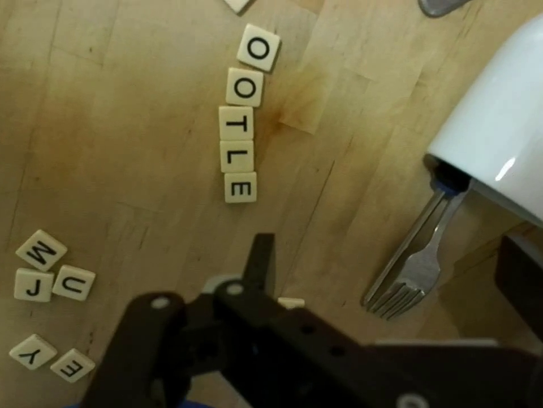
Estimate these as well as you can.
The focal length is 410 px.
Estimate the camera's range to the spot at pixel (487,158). 20.1 centimeters.
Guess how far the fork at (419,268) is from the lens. 27.9 centimeters.
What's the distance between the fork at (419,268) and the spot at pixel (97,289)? 20.8 centimeters.
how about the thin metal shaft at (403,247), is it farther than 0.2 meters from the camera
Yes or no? Yes.
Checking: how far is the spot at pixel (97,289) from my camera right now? 26.0 centimeters.
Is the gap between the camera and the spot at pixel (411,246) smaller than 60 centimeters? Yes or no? Yes.
